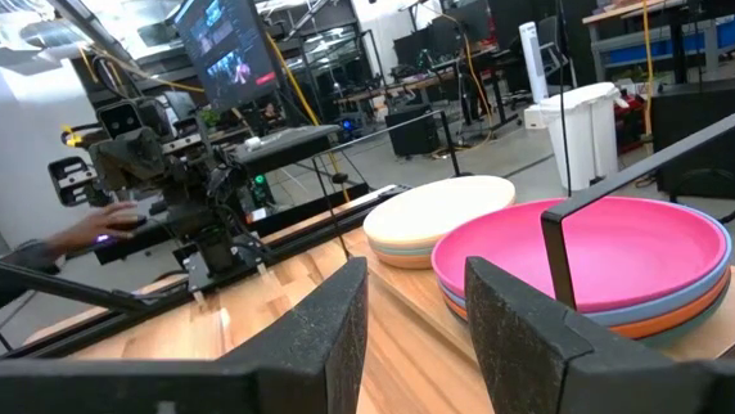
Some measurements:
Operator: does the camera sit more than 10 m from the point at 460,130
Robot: No
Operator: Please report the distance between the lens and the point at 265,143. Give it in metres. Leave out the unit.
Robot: 1.24
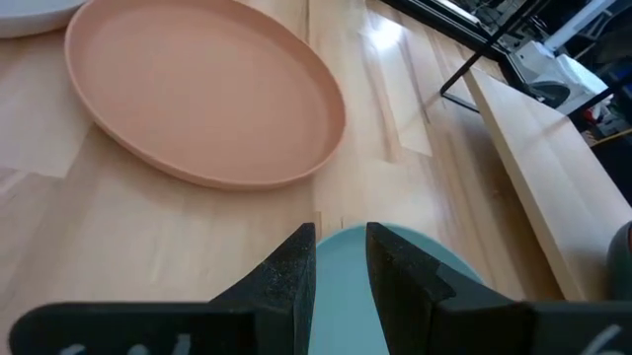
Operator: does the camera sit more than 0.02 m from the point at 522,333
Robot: Yes
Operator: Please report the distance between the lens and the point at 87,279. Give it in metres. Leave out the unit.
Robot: 0.14
